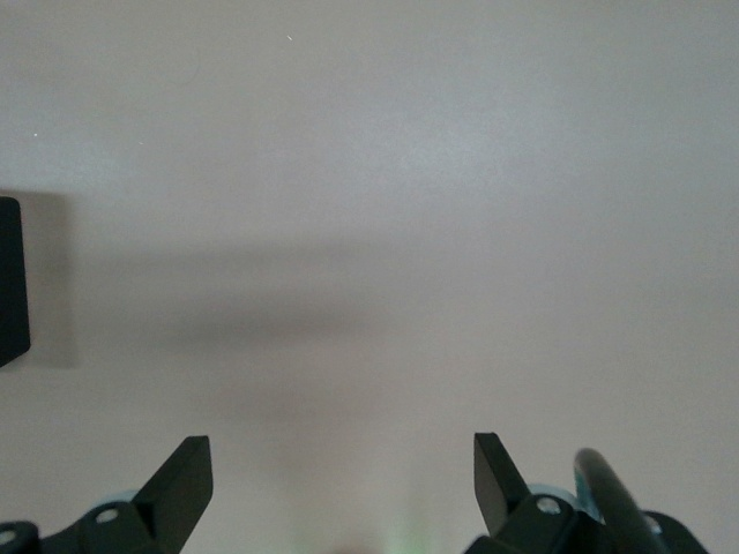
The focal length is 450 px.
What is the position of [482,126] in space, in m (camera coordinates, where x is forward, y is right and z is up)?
(0.579, 0.142, 0.198)

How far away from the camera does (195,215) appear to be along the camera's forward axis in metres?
0.603

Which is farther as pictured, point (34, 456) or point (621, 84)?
point (34, 456)

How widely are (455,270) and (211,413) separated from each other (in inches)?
16.22

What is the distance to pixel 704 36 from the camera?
556 mm

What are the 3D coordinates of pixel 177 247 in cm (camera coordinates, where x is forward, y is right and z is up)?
(61.1, -26.8, 4.3)

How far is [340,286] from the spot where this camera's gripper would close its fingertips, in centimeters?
46.1

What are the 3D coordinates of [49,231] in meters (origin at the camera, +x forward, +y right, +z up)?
(0.607, -0.443, 0.065)

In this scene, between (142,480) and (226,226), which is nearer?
(226,226)

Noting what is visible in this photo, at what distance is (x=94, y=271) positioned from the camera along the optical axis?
0.618 metres

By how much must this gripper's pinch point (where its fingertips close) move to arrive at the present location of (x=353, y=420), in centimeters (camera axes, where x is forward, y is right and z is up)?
(49.6, -1.7, -15.0)

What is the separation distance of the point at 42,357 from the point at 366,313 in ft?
1.561

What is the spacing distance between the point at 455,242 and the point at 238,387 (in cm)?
37.3

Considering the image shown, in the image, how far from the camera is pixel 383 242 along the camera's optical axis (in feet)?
1.999

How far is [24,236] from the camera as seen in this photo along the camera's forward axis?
0.605m

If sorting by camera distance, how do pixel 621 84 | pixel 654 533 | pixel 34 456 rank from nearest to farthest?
pixel 654 533
pixel 621 84
pixel 34 456

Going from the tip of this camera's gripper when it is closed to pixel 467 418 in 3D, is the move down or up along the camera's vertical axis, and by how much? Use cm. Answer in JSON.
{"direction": "down", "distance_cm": 14.7}

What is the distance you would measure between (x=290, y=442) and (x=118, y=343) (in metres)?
0.288

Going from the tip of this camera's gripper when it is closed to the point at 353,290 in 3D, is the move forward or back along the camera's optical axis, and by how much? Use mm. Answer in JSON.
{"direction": "forward", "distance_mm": 458}

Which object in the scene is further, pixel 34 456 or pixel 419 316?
pixel 34 456

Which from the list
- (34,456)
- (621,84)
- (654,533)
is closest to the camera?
(654,533)

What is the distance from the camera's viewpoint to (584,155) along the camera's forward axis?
0.585 meters

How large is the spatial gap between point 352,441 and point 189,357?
0.268 metres

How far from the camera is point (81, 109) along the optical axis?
57.6cm

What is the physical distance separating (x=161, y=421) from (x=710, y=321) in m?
0.810

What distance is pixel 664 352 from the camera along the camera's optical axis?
0.637 metres

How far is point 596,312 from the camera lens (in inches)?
24.67
